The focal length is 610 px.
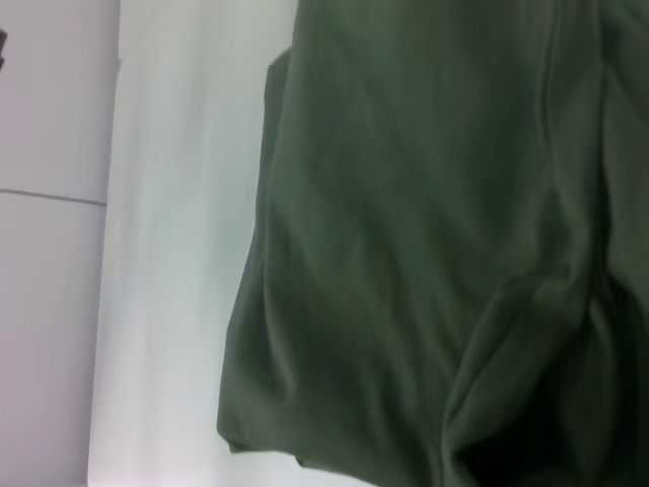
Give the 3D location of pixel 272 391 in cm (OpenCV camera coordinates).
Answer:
(-2.9, 7.2, 30.9)

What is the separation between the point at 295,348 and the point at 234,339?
51 millimetres

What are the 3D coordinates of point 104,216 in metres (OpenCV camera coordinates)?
(-0.336, -0.046, 0.923)

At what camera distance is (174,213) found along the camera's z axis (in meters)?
0.629

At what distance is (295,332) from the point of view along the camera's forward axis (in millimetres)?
297

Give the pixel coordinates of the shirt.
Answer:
[425,245]

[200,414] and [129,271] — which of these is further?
[129,271]

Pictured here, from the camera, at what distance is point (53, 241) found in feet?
2.919

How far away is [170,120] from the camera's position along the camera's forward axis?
66.6cm

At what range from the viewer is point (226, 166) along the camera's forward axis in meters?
0.523

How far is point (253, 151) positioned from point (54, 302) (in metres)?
0.544

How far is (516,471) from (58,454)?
824 mm

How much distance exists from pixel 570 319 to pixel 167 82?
579 millimetres

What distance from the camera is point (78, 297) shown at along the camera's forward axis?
2.962ft

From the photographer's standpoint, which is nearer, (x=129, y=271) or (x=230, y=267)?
(x=230, y=267)

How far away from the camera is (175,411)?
57.0 cm

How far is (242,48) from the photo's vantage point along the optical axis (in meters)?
0.514

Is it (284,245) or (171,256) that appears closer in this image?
(284,245)
